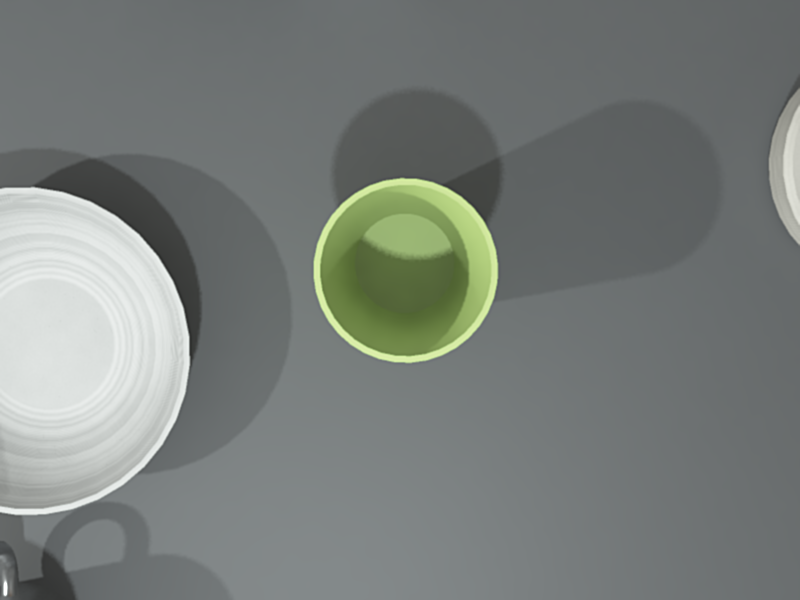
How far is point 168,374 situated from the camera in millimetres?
700

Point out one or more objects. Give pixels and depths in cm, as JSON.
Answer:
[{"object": "cup", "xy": [405, 270], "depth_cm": 72.2}]

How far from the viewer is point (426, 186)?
61.2cm

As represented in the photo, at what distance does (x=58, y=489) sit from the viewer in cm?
69.7

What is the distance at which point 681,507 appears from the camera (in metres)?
0.735

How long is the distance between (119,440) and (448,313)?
0.663ft

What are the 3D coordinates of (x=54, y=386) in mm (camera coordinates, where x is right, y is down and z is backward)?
(-201, 50, -726)

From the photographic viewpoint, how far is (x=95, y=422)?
72.3cm

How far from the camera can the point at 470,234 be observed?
0.647m

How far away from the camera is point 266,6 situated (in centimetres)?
71.6

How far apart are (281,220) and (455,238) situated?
0.104 metres

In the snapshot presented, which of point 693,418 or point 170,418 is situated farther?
point 693,418

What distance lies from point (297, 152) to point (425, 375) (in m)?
0.149

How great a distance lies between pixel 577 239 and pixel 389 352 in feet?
0.530

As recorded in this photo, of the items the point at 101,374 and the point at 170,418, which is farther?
the point at 101,374

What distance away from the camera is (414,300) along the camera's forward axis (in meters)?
0.723

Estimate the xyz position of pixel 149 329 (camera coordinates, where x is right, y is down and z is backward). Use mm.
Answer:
(-143, 17, -713)
